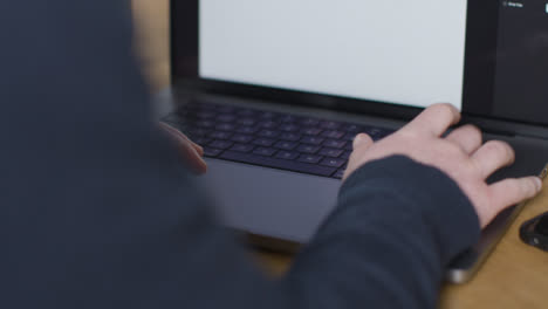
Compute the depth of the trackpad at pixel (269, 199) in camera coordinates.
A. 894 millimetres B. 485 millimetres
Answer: A
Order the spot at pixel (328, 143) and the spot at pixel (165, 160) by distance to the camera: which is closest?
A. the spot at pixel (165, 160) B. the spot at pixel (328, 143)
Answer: A
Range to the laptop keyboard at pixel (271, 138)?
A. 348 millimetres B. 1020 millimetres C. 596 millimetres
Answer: B
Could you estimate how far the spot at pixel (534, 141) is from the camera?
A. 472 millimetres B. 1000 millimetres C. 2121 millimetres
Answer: B
